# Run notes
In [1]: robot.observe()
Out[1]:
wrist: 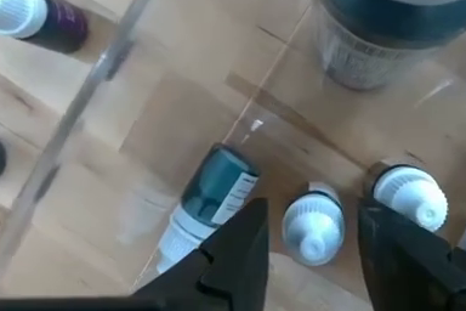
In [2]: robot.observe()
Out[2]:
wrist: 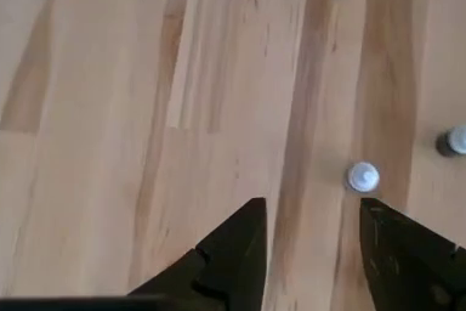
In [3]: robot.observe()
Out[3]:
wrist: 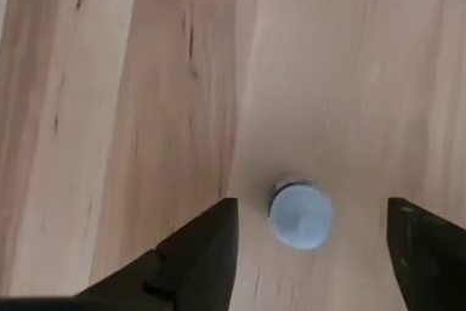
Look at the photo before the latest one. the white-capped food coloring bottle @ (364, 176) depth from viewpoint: 0.233 m.
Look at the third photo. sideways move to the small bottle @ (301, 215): Left 0.004 m.
